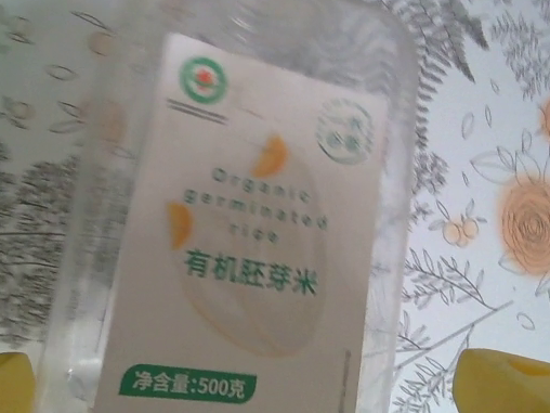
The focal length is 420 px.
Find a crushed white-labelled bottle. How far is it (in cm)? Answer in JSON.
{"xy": [223, 324], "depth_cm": 9.2}
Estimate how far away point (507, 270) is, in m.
0.186
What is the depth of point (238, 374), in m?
0.092
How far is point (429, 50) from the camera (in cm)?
18.5
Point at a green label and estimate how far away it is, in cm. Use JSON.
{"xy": [148, 381], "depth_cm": 8.8}
